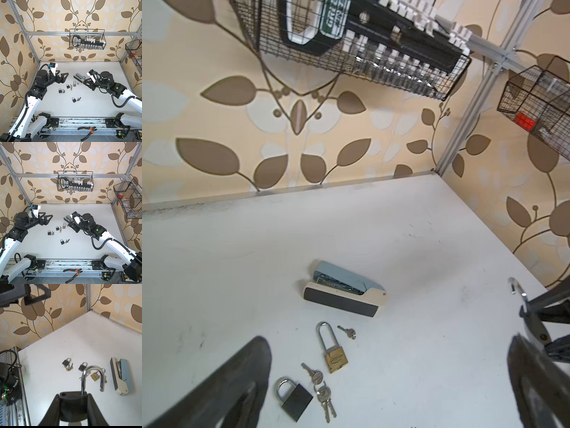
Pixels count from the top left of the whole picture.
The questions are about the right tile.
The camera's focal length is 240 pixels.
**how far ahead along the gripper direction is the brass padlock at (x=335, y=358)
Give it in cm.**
18.4 centimetres

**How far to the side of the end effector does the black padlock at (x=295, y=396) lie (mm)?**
left 130 millimetres

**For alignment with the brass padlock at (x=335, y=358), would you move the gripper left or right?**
left

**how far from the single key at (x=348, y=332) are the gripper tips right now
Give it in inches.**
14.6 inches

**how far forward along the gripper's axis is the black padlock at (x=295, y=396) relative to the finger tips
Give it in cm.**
13.1 centimetres

